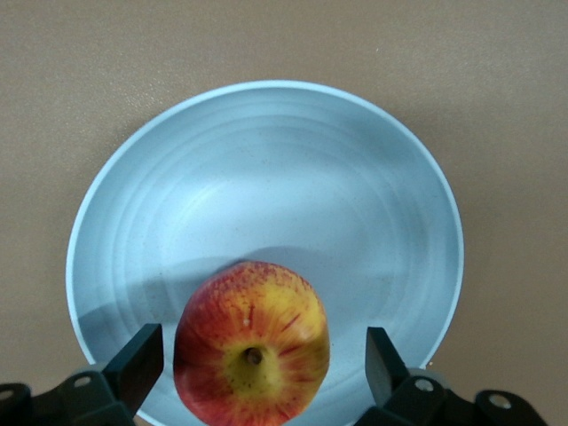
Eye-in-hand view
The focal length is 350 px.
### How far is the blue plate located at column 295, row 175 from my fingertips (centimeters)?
8.8 centimeters

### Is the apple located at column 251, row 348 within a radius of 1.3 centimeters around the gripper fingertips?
no

